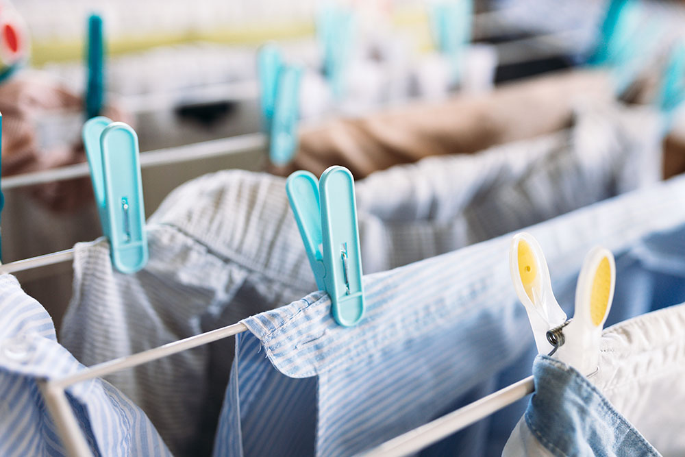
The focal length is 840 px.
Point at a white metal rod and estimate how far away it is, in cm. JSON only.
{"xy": [149, 355], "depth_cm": 34.5}
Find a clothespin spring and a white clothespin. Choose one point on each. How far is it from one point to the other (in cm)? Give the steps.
Clothespin spring: pixel (344, 266), depth ≈ 38.9 cm
White clothespin: pixel (550, 312), depth ≈ 38.6 cm
Difference across the image ≈ 9.6 cm
Depth difference = 38.9 - 38.6 = 0.3 cm
Distance = √(difference across the image² + depth difference²) = √(9.6² + 0.3²) = 9.6 cm
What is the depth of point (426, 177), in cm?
54.1
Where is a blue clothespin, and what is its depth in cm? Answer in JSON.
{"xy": [331, 237], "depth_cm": 37.8}
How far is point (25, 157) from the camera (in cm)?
58.1
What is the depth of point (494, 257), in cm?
45.1
